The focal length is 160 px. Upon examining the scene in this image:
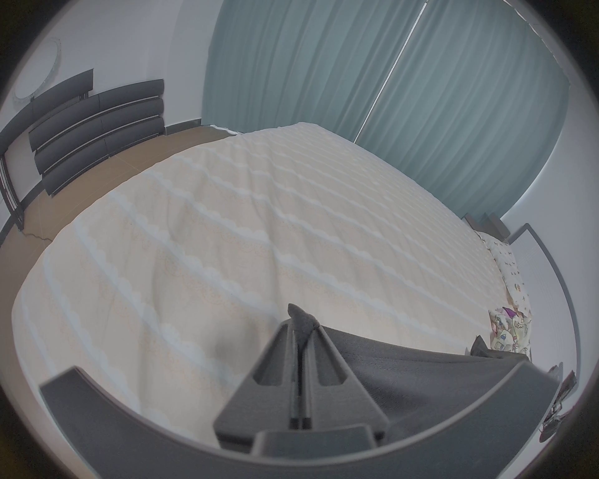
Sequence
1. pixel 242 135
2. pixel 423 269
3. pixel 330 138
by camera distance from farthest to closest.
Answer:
pixel 330 138, pixel 242 135, pixel 423 269

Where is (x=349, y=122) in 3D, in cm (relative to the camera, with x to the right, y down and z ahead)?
(41.1, -94.2, 109.3)

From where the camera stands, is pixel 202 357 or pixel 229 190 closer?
pixel 202 357

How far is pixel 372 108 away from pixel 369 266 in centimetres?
134.4

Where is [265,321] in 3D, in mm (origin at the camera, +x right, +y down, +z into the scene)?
(-34, 84, 153)

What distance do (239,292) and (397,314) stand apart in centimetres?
22.7

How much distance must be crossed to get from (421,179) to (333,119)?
0.914 meters

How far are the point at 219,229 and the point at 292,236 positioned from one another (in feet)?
0.345

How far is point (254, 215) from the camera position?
0.796 feet

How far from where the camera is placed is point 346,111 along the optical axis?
1.059m

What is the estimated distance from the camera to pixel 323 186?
0.375 meters

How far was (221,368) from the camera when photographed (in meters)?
0.113

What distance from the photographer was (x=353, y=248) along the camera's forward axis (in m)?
0.268

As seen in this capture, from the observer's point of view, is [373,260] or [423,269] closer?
[373,260]

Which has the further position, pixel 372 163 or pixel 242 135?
pixel 372 163

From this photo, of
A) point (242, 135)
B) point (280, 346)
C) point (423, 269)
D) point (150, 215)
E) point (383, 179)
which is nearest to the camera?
point (280, 346)

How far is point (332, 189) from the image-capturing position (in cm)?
38.2

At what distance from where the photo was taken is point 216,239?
0.650 feet

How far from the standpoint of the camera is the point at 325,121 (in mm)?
1175

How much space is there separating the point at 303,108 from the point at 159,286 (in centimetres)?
157.6

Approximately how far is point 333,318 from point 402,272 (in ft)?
0.608

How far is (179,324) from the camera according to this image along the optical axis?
0.124m

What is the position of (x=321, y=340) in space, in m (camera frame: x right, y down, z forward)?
(0.011, 0.049, 0.071)
